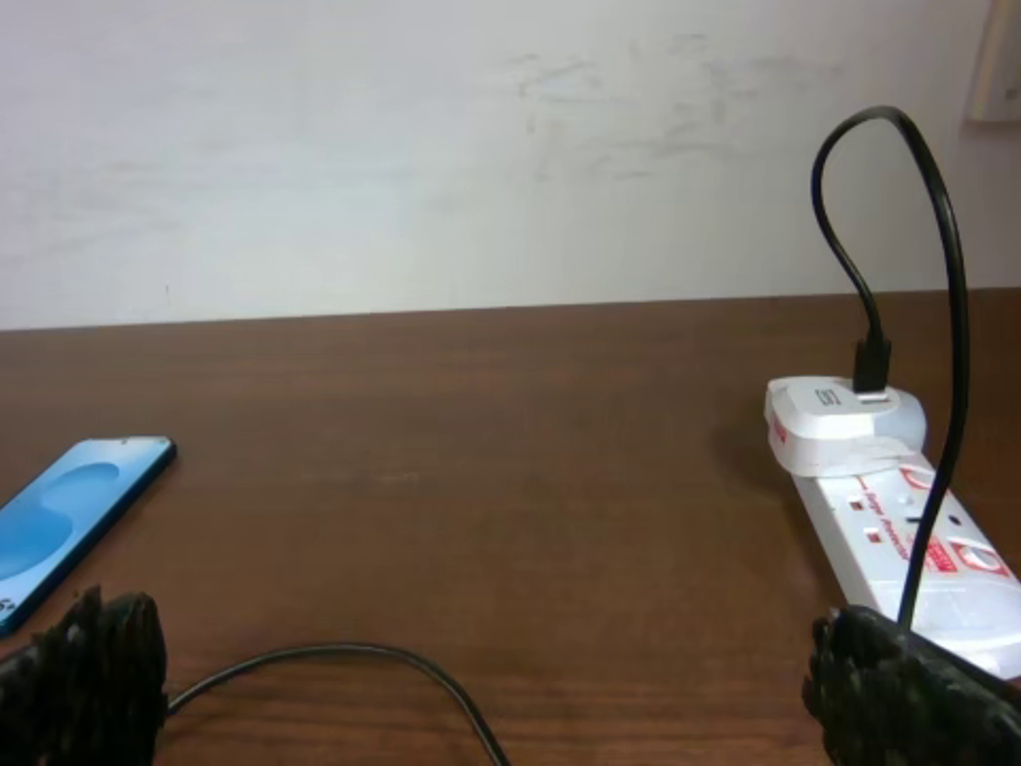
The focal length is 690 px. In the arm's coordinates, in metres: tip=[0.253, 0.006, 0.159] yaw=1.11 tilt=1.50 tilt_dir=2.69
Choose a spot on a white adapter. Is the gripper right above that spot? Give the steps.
White adapter: at (849, 437)
Going straight down, the gripper lands: below the picture
Error right in the picture ≈ 0.159 m
Error up in the picture ≈ 0.216 m
Picture right, in the arm's axes = (cos(yaw), sin(yaw)) = (cos(1.11), sin(1.11)) = (0.445, 0.896)
Picture up, in the arm's axes = (-sin(yaw), cos(yaw)) = (-0.896, 0.445)
Move = error right * picture right + error up * picture up = 0.159 * (0.445, 0.896) + 0.216 * (-0.896, 0.445) = (-0.123, 0.239) m
New position = tip + move = (0.253, 0.006) + (-0.123, 0.239) = (0.130, 0.245) m
Distance to move = sqrt((-0.123)^2 + 0.239^2) = 0.269 m
Lined up (within 0.02 m)? 0.269 >= 0.02, so no
